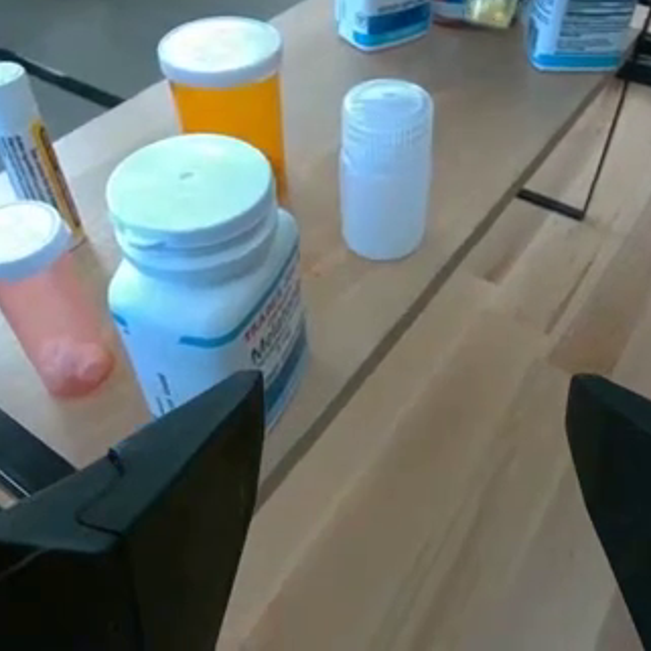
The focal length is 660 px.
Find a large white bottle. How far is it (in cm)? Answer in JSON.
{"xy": [205, 272], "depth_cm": 15.1}
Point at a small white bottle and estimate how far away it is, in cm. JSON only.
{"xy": [386, 165], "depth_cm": 22.7}
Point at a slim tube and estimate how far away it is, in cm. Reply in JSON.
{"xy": [17, 132], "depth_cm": 22.0}
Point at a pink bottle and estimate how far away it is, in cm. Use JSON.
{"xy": [43, 297], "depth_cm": 18.3}
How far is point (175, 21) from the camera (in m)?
2.649
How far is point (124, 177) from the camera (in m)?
0.155
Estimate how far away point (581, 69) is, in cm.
36.1
